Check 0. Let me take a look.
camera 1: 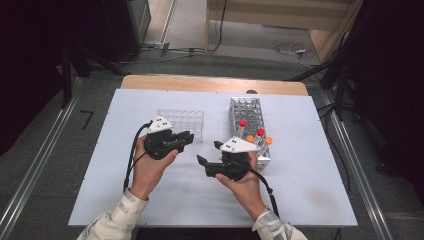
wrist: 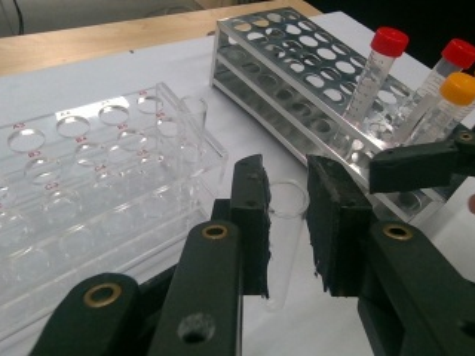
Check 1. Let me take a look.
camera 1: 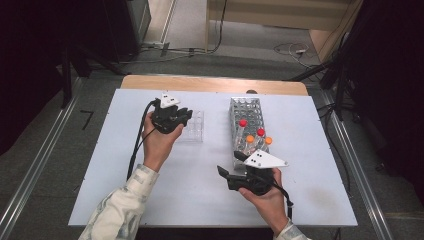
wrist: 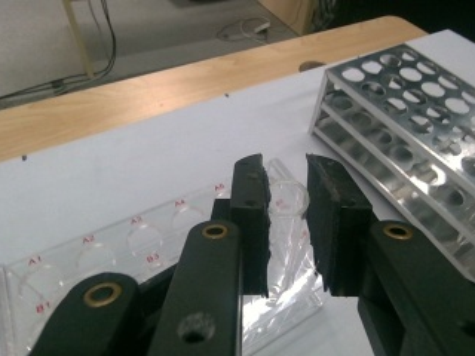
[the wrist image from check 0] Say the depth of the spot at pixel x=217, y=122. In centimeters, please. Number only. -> 32.1
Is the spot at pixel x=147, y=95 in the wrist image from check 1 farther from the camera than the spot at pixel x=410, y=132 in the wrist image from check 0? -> Yes.
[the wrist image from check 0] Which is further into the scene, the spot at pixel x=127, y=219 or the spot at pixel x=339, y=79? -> spot at pixel x=339, y=79
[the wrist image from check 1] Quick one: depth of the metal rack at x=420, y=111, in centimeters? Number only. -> 23.6
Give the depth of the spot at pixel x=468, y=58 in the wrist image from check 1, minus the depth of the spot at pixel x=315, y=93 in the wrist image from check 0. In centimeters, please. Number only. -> 18.8
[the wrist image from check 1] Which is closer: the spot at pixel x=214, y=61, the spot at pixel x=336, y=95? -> spot at pixel x=336, y=95
